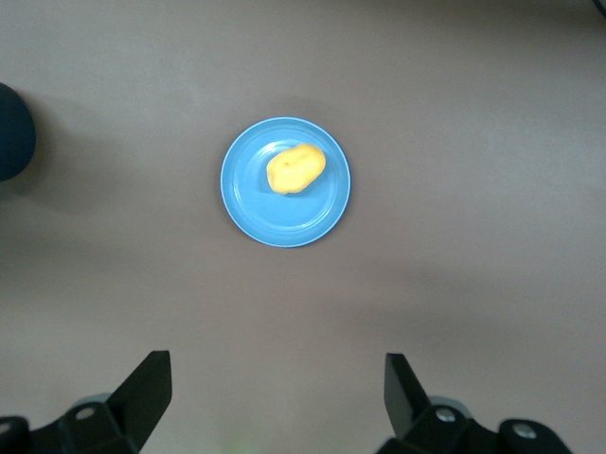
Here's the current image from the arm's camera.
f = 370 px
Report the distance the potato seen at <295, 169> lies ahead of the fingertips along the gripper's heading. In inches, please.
14.7 inches
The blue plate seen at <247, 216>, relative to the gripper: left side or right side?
left
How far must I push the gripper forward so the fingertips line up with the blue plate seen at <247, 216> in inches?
16.7 inches
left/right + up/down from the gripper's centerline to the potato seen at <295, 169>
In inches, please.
right: 0.0 inches, then up: 4.0 inches
